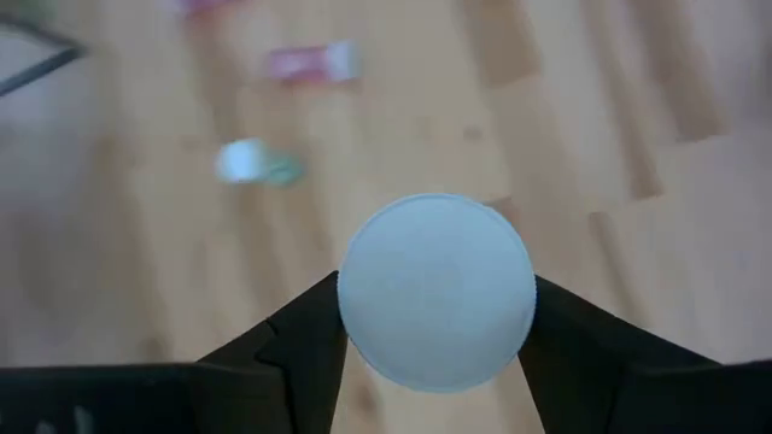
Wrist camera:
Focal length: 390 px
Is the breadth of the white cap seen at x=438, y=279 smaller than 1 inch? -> No
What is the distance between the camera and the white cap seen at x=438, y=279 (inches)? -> 3 inches or so.
